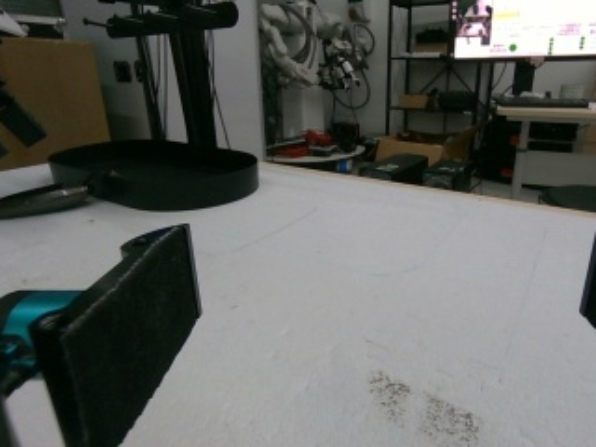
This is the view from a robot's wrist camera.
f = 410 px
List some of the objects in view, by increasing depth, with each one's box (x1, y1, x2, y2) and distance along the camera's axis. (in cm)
- black round tray: [48, 140, 259, 210]; 51.9 cm
- black storage case: [361, 153, 428, 184]; 177.6 cm
- white desk: [268, 145, 365, 173]; 231.5 cm
- cardboard box: [376, 127, 479, 166]; 255.2 cm
- cardboard box: [399, 95, 428, 110]; 283.0 cm
- cardboard box: [413, 43, 449, 54]; 291.0 cm

